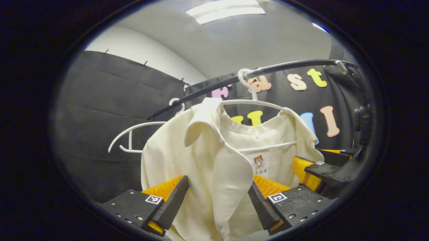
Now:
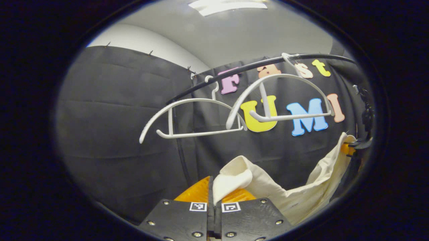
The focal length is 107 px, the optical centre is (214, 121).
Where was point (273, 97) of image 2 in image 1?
[259, 112]
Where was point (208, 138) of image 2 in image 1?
hidden
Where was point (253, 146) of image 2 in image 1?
hidden
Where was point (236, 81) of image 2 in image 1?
[225, 95]
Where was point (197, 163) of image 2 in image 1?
hidden
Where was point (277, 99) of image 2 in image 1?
[264, 114]
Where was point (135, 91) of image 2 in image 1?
[127, 102]
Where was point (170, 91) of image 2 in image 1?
[161, 103]
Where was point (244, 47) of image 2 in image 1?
[241, 58]
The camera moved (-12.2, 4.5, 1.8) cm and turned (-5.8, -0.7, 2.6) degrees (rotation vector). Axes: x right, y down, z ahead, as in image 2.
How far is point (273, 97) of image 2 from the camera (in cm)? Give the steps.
Match in image 1: (259, 112)
Lens distortion: too large to triangulate
Depth by eye ≈ 81.9 cm
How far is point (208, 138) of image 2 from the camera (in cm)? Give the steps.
Match in image 1: hidden, so can't triangulate
Depth by eye ≈ 103.2 cm
